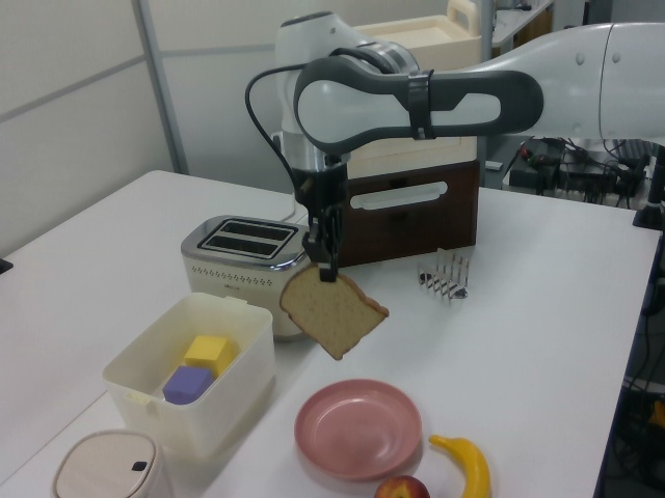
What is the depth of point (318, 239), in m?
0.831
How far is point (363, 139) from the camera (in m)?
0.663
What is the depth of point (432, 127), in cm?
62.7
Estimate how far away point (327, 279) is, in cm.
91.8
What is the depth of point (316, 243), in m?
0.833
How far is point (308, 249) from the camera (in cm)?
85.1
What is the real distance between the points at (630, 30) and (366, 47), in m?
0.276
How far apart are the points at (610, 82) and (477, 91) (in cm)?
11.7
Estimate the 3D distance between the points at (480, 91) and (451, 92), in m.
0.027
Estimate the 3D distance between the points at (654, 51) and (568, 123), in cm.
9.3
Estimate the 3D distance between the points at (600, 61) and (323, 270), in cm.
46.1
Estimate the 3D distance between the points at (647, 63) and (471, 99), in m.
0.154
